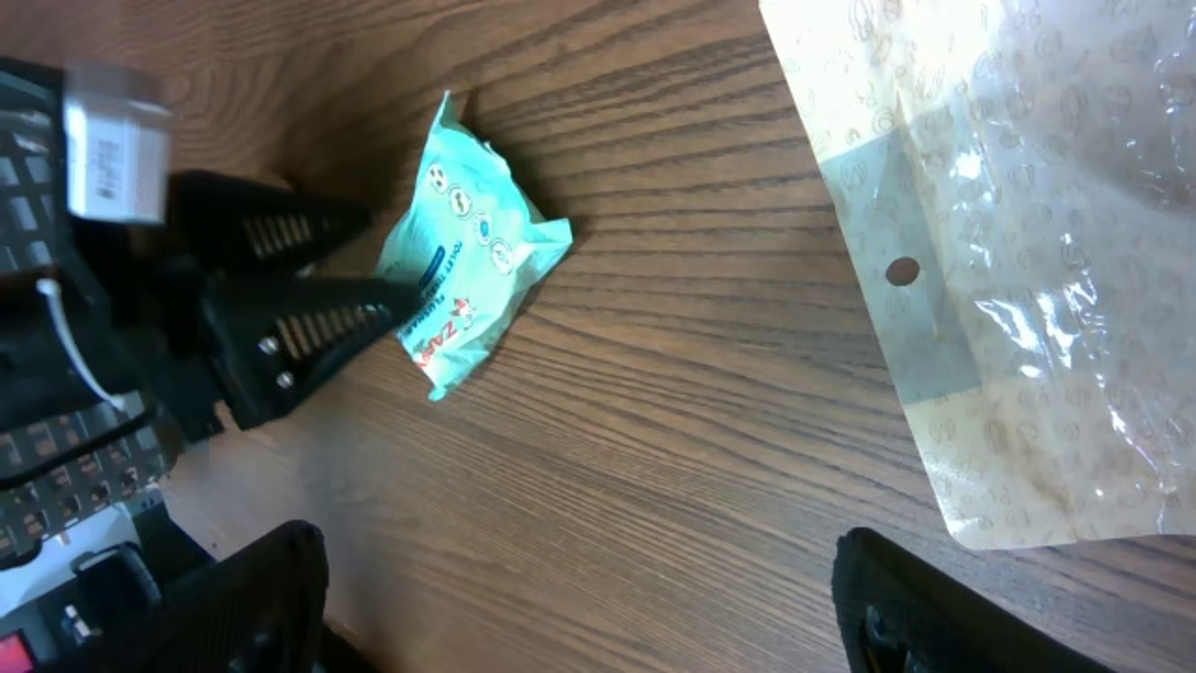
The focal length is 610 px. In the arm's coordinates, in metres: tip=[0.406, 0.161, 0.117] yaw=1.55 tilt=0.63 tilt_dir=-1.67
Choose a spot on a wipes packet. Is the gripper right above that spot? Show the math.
Wipes packet: at (475, 245)
Going straight down, the gripper lands at: (830, 326)
Error right in the image: about -0.134 m
Error up in the image: about 0.009 m
Image right, in the arm's axes = (cos(yaw), sin(yaw)) = (cos(1.55), sin(1.55)) = (0.021, 1.000)
Image up, in the arm's axes = (-sin(yaw), cos(yaw)) = (-1.000, 0.021)
Move = error right * image right + error up * image up = -0.134 * (0.021, 1.000) + 0.009 * (-1.000, 0.021) = (-0.012, -0.134) m
Goal = tip + move = (0.406, 0.161) + (-0.012, -0.134) = (0.394, 0.027) m
Distance to move = sqrt((-0.012)^2 + (-0.134)^2) = 0.135 m
Lined up (within 0.02 m)? 0.135 >= 0.02, so no
